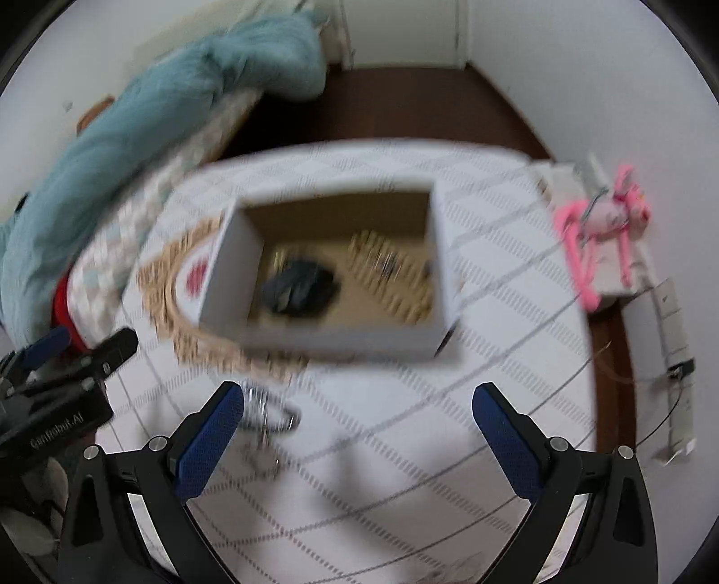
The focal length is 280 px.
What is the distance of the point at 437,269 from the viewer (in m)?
0.200

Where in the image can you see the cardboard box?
[333, 274]

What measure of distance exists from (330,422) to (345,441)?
0.065ft

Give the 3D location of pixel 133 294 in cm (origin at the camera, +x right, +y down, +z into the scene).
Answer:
(-31.3, -1.6, 29.5)

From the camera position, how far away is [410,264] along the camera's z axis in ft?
0.830

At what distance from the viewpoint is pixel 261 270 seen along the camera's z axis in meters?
0.272

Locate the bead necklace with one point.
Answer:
[391,274]

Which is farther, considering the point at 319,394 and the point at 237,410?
the point at 319,394

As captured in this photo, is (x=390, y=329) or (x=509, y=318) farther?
(x=509, y=318)

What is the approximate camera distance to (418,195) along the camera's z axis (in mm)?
213

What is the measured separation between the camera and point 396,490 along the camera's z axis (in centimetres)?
18.0

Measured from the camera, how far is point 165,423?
0.722 feet

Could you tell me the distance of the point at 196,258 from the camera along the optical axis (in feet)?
0.982

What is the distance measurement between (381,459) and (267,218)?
23.3cm

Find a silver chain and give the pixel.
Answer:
[265,420]

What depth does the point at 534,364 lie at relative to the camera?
0.667ft

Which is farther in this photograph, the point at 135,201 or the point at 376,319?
the point at 135,201

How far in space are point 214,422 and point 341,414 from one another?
0.142 metres

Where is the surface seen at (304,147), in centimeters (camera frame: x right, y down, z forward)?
(-23.6, -70.5, 107.4)

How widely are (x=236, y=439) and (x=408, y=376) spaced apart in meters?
0.161
